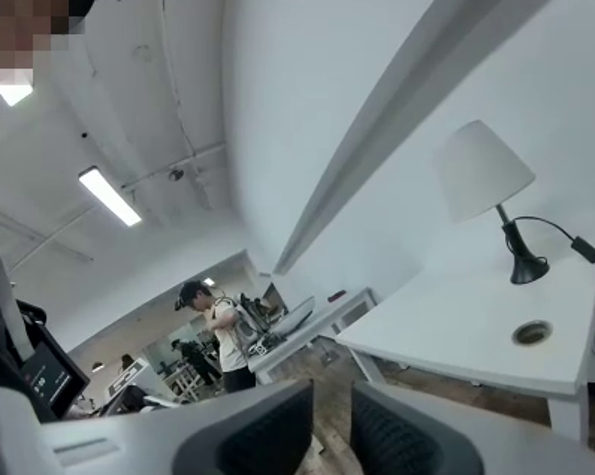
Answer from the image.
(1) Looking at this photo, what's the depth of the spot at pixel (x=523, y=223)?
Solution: 20.1 inches
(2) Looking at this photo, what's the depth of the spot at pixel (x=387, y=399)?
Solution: 2.8 inches
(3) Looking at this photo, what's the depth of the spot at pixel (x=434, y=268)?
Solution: 36.1 inches
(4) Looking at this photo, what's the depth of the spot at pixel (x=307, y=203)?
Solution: 60.7 inches
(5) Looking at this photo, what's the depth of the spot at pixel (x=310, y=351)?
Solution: 126.2 inches
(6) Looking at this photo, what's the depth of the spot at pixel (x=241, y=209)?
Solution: 145.0 inches
